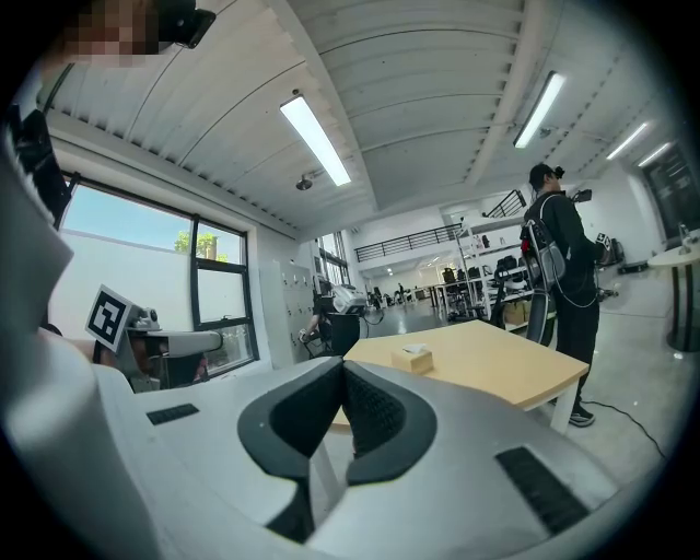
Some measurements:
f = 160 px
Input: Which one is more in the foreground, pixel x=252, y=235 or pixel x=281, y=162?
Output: Of pixel x=281, y=162 and pixel x=252, y=235, the one nearer the lens is pixel x=281, y=162.
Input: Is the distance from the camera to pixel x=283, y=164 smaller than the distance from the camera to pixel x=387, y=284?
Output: yes
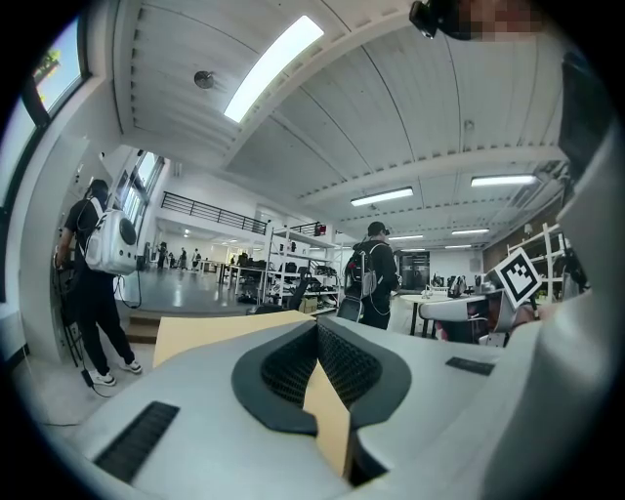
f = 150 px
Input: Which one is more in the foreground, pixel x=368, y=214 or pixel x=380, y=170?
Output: Of pixel x=380, y=170 and pixel x=368, y=214, the one nearer the lens is pixel x=380, y=170.
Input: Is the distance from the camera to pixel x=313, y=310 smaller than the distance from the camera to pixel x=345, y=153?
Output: no
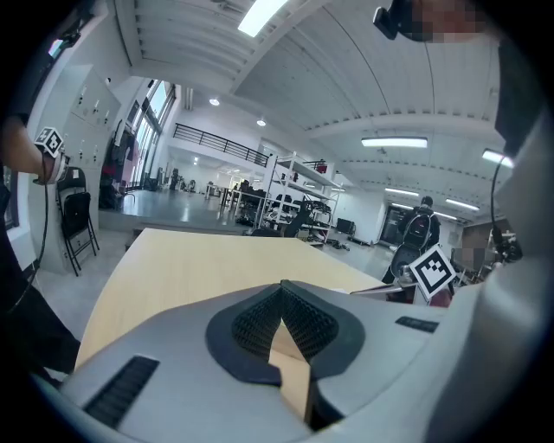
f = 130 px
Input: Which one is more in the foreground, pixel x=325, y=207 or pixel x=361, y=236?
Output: Of pixel x=361, y=236 and pixel x=325, y=207, the one nearer the lens is pixel x=325, y=207.
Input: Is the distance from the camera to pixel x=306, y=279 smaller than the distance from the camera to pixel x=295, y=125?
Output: yes
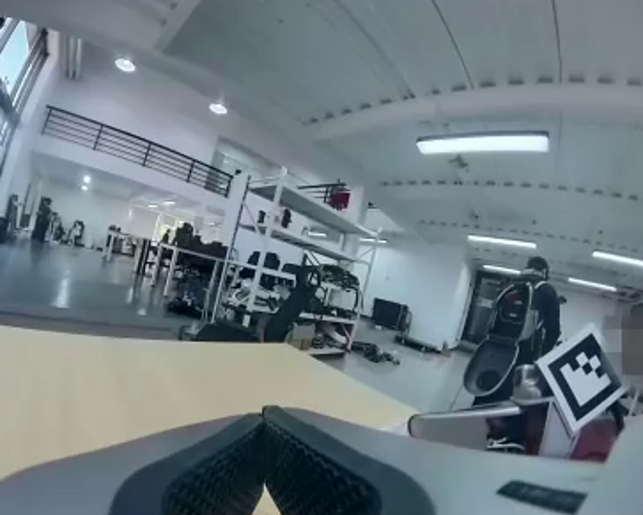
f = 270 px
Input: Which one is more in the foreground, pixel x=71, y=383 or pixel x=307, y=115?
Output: Of pixel x=307, y=115 and pixel x=71, y=383, the one nearer the lens is pixel x=71, y=383.
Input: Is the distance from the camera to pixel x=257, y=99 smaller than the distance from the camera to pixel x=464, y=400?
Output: yes
